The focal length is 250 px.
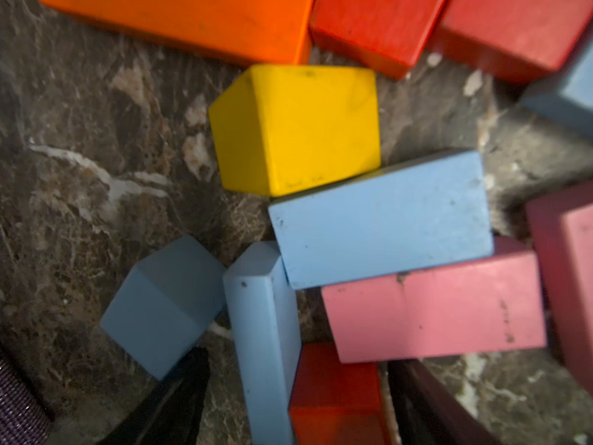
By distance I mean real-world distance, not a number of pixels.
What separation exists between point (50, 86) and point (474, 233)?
0.160m

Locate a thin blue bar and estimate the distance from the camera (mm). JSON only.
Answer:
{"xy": [264, 327], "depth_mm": 73}

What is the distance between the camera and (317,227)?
0.071 metres

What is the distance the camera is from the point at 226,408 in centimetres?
12.5

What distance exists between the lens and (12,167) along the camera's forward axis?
0.372 feet

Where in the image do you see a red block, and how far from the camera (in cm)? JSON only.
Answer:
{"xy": [332, 397], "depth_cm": 7.8}

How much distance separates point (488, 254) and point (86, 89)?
0.148 meters

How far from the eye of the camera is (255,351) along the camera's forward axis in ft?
0.247

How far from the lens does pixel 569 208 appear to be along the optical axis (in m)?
0.064

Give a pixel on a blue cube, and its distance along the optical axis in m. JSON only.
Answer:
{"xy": [164, 305], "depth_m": 0.078}

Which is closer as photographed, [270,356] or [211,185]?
[270,356]

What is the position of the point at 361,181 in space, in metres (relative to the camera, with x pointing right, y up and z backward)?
(0.017, 0.010, -0.067)

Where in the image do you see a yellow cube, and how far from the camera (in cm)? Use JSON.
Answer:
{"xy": [295, 127], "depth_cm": 6.2}

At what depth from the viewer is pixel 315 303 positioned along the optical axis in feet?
0.331

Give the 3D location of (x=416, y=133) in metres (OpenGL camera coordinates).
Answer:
(0.038, 0.026, -0.079)

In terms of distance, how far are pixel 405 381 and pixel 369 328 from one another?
0.070ft

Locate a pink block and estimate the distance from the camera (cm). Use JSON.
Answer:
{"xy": [434, 312], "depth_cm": 7.5}

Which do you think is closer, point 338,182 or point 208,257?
point 338,182

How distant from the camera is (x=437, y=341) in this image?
7.7cm

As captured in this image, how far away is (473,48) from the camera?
0.205 ft

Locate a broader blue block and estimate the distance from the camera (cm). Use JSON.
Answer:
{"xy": [382, 227], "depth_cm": 6.9}

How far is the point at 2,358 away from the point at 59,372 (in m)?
0.033
